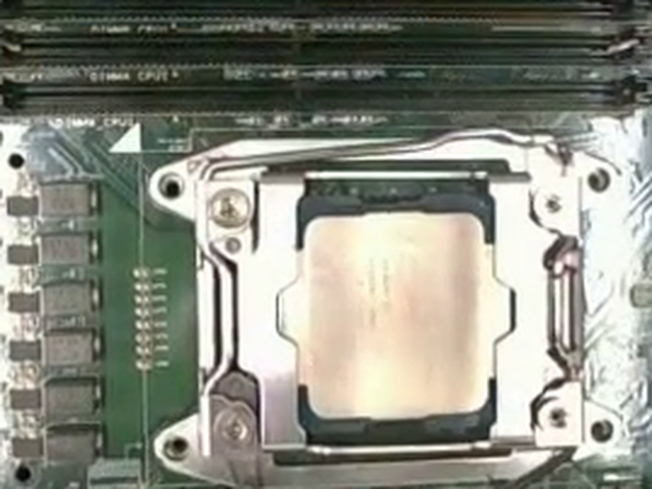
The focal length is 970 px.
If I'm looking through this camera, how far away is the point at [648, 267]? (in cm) about 21.6 cm
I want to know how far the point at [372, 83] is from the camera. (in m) about 0.207 m
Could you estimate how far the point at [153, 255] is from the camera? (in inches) about 8.1 in
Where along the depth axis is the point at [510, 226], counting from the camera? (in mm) about 206 mm
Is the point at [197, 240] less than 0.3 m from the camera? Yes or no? yes
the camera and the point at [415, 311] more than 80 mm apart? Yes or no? yes
